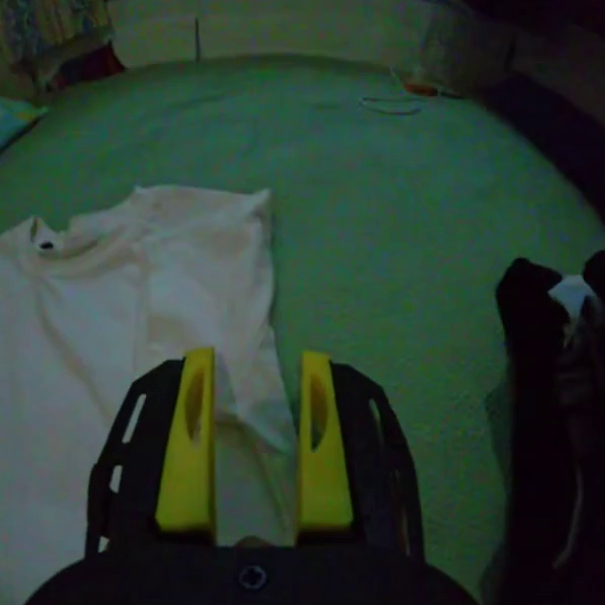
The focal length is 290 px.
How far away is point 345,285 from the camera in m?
0.339

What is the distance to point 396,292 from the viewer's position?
34.0 cm

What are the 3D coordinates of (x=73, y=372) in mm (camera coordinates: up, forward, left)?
(-65, 241, 248)

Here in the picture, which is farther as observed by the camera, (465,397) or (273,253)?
(273,253)

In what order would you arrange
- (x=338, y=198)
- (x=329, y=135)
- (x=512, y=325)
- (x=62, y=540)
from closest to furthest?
(x=62, y=540)
(x=512, y=325)
(x=338, y=198)
(x=329, y=135)

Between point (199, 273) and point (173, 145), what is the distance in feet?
1.318

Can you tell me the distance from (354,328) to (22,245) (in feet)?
1.863

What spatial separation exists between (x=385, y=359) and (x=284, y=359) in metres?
0.105

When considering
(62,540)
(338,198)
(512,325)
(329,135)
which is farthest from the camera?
(329,135)

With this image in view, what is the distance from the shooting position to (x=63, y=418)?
21.2 cm

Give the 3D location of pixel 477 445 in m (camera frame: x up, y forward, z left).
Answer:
(-0.135, 0.244, -0.187)

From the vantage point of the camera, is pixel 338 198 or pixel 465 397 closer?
pixel 465 397

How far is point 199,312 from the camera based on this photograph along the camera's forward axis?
0.293 metres

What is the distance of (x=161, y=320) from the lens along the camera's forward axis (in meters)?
0.283

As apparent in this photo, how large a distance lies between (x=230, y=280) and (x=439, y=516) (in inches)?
12.93

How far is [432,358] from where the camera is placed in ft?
0.968

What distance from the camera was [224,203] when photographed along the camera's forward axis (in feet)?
1.297

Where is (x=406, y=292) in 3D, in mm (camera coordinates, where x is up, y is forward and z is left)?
(15, 342, -126)

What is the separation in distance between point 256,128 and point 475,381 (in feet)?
2.063

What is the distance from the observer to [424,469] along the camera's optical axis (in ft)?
0.745

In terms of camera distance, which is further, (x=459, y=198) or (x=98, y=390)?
(x=459, y=198)

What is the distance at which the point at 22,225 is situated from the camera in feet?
1.257

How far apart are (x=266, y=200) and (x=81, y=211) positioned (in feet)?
1.103
